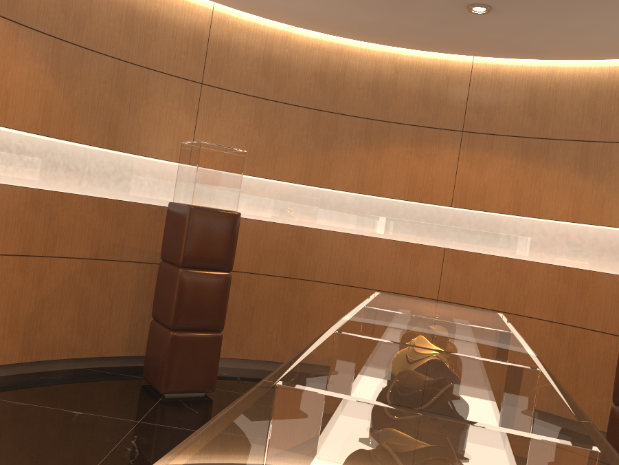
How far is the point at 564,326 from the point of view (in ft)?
18.0

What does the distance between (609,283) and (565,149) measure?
1259 mm

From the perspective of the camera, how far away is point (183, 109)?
214 inches

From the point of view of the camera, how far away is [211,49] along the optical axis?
552cm

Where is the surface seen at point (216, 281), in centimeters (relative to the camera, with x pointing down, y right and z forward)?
(39, -73, 484)

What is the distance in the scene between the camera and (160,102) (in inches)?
209

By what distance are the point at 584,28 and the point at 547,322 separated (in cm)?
256

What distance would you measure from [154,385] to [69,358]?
2.68ft

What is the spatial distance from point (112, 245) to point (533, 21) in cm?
387

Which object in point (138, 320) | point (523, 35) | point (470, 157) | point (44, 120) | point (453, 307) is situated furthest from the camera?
point (470, 157)

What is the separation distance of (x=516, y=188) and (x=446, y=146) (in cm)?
78

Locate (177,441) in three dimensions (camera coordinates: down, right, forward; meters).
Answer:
(1.33, -0.84, 3.93)

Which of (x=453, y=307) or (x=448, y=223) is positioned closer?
(x=453, y=307)

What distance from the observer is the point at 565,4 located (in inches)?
169

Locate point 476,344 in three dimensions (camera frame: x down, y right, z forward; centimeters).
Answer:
(34, 50, 184)

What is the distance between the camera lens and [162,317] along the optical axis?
15.8 ft

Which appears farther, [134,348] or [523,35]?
[134,348]

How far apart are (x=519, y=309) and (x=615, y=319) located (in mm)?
814

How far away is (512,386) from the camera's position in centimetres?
134

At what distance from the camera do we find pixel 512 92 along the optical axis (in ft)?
19.0

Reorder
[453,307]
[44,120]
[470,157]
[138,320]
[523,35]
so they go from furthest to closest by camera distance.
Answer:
[470,157] → [138,320] → [523,35] → [44,120] → [453,307]

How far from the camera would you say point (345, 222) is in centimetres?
602

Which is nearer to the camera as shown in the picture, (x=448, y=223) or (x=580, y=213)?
(x=580, y=213)
